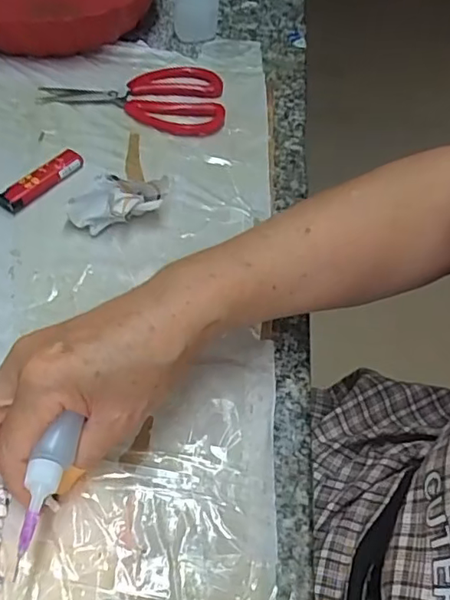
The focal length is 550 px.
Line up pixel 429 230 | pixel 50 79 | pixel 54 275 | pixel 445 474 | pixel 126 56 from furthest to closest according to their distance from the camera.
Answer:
pixel 126 56
pixel 50 79
pixel 54 275
pixel 429 230
pixel 445 474

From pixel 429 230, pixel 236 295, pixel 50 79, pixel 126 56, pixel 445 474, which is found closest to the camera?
pixel 445 474

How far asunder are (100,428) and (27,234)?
19.5cm

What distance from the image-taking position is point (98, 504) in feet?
0.93

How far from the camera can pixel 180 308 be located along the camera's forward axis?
0.900 ft

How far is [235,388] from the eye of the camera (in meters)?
0.34

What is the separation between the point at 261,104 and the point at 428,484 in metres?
0.41

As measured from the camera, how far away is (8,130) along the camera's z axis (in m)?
0.48

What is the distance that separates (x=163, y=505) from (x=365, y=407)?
0.21 meters

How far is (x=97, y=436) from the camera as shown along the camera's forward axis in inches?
10.51

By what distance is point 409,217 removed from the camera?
332 mm

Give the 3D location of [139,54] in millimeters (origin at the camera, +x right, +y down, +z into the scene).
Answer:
(-91, -252, 593)

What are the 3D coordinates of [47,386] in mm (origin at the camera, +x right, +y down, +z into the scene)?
(-81, 40, 241)

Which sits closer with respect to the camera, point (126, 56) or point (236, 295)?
point (236, 295)

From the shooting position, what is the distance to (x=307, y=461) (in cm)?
32.4

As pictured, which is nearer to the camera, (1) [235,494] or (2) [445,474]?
(2) [445,474]

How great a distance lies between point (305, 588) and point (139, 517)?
0.10 meters

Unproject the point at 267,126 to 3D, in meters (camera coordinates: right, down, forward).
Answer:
(0.036, -0.157, 0.529)

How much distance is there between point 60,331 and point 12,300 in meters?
0.12

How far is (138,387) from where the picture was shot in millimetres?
262

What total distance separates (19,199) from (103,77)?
193 mm

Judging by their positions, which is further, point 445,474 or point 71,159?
point 71,159

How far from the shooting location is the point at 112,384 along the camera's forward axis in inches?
10.09
